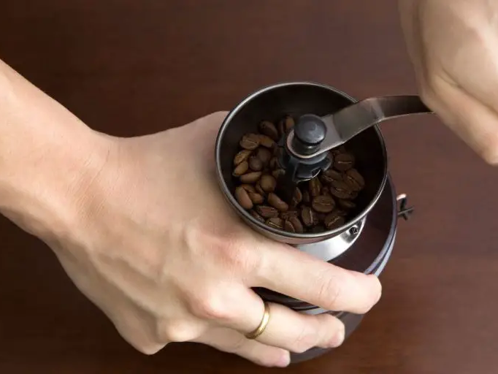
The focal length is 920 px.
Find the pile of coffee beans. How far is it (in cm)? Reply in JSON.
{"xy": [307, 196], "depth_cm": 47.8}
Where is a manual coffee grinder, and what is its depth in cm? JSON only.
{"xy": [316, 158], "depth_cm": 44.6}
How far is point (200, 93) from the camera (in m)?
0.635
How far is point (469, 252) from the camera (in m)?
0.583
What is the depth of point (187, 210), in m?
0.471
